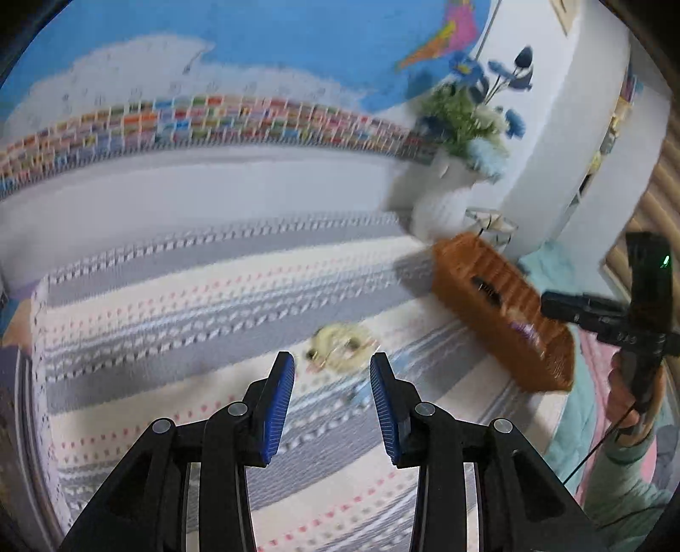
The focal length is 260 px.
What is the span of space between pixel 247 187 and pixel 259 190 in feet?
0.060

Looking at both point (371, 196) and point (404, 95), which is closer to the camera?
point (404, 95)

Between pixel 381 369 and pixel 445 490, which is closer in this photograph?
pixel 445 490

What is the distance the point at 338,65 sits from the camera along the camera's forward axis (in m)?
0.227

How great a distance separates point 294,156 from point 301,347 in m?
0.235

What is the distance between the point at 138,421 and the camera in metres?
0.149

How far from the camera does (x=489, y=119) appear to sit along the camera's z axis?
0.294m

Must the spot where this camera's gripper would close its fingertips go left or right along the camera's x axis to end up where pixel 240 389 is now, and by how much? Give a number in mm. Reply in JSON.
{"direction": "left", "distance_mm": 80}

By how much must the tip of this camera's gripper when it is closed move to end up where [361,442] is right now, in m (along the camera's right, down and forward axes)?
(0.024, 0.096, 0.068)

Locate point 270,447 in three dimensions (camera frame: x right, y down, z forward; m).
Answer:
(-0.020, 0.050, 0.072)

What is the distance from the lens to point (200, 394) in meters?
0.187

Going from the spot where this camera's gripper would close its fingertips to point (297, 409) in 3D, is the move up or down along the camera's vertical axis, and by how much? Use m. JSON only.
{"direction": "down", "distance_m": 0.066}

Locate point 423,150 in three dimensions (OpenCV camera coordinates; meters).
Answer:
(0.161, -0.254, 0.409)

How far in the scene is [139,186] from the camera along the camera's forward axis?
21.3cm

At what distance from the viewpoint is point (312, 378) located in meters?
0.230

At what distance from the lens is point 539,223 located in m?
0.690

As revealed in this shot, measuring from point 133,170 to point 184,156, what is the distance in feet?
0.200

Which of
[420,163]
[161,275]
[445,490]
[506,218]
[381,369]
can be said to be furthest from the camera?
[506,218]

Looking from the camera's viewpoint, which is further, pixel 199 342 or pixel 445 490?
pixel 199 342

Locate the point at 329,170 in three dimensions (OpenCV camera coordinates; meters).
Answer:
(-0.008, -0.172, 0.349)

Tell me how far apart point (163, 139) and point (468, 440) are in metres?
0.324

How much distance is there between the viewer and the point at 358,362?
25.2cm

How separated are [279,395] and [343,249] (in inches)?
11.78

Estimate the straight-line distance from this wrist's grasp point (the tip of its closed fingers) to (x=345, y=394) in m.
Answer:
0.114

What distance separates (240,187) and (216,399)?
24.4 cm

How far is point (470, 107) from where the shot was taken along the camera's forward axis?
0.995 feet

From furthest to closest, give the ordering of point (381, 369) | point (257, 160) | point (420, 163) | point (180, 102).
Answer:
point (420, 163)
point (257, 160)
point (180, 102)
point (381, 369)
